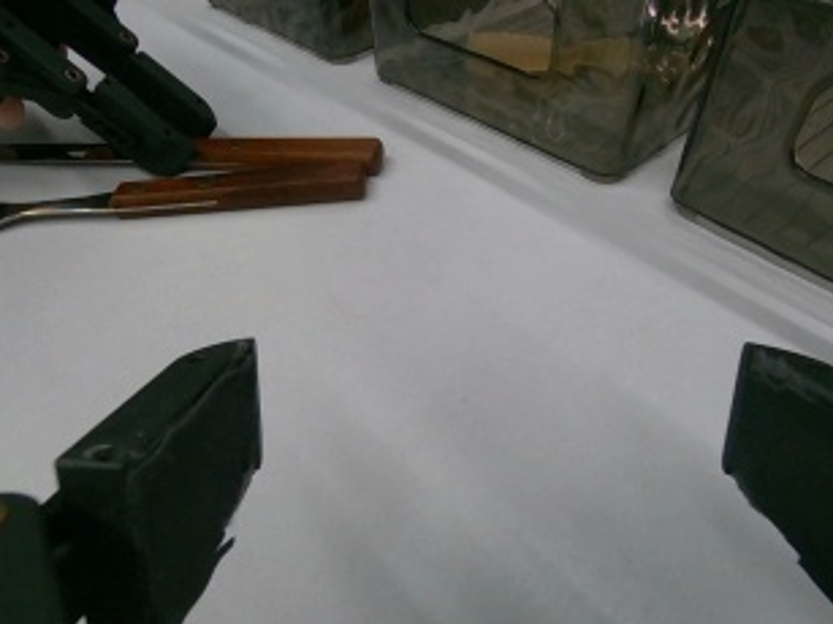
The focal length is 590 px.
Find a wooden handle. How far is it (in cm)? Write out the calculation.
Pixel: (324, 183)
Edge pixels: (109, 201), (363, 178)
Apparent size = sqrt((363 - 109)^2 + (201 - 178)^2) = 255 px
True size: about 9.8 cm
Depth = focal length * true size / apparent size = 590 * 9.8 / 255 = 22.7 cm
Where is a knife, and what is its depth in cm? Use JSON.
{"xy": [221, 153], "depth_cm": 24.1}
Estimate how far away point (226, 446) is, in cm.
7.9
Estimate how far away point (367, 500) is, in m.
0.145
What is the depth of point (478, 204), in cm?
22.7
